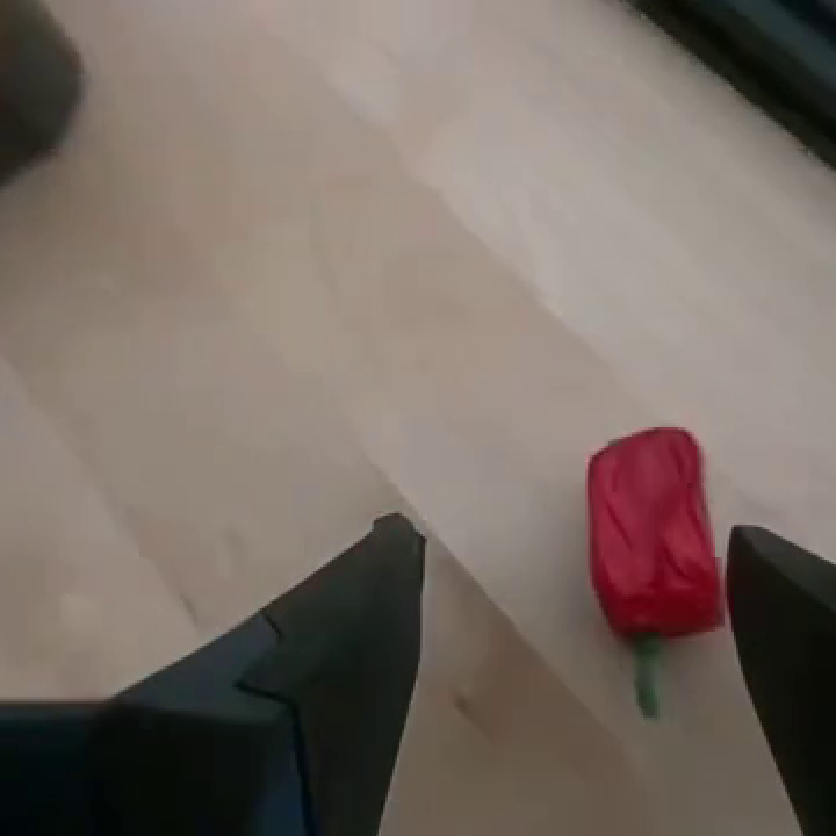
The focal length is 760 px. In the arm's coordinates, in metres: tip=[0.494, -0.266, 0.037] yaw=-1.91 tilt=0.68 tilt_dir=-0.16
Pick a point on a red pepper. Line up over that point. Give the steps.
Red pepper: at (653, 556)
Spot straight below the gripper: (594, 565)
Error right in the image ≈ 0.010 m
Error up in the image ≈ 0.001 m
Image right, in the arm's axes = (cos(yaw), sin(yaw)) = (cos(-1.91), sin(-1.91)) = (-0.333, -0.943)
Image up, in the arm's axes = (-sin(yaw), cos(yaw)) = (0.943, -0.333)
Move = error right * image right + error up * image up = 0.010 * (-0.333, -0.943) + 0.001 * (0.943, -0.333) = (-0.002, -0.010) m
Goal = tip + move = (0.494, -0.266) + (-0.002, -0.010) = (0.492, -0.276) m
Length of the move = sqrt((-0.002)^2 + (-0.010)^2) = 0.010 m
Lined up before moving (within 0.02 m)? 0.010 < 0.02, so yes
